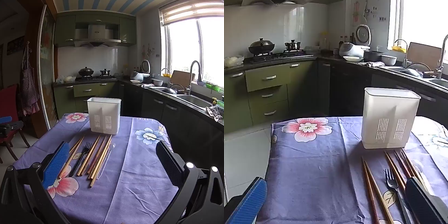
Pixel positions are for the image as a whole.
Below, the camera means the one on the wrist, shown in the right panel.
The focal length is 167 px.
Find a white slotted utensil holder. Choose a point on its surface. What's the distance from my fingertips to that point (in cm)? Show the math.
Where the fingertips would meet: pixel (335, 176), depth ≈ 13.1 cm
White slotted utensil holder: pixel (390, 118), depth ≈ 40.7 cm
Forward = object depth − fingertip depth = 40.7 − 13.1 = 27.6 cm
Right of the fingertips ≈ 13.9 cm
Down from the fingertips ≈ -7.2 cm
Total distance = √(forward² + right² + down²) = √(27.6² + 13.9² + (-7.2)²) = 31.7 cm
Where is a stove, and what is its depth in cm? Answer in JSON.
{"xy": [277, 57], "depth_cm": 171.7}
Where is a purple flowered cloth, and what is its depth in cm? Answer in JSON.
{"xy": [310, 172], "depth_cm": 37.5}
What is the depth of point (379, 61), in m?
1.450
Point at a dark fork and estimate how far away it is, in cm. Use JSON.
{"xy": [397, 194], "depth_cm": 32.2}
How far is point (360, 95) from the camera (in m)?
1.454
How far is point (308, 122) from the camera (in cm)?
58.4
